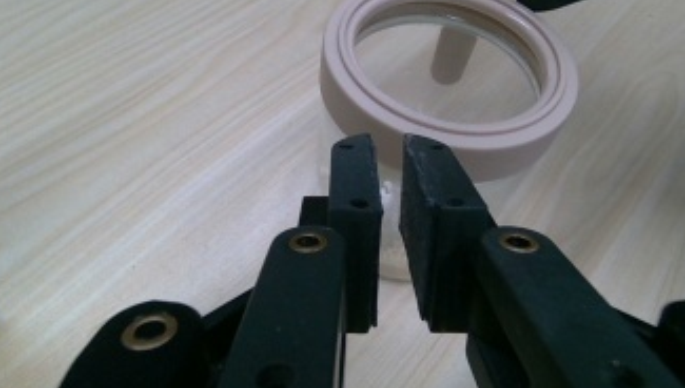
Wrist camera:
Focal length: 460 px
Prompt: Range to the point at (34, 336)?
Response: About 6.8 inches.

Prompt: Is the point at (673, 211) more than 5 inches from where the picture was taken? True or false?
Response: True.

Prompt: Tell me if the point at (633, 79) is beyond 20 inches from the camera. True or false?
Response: False.

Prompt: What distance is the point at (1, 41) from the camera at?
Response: About 10.0 inches.

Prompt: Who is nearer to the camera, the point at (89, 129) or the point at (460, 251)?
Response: The point at (460, 251).

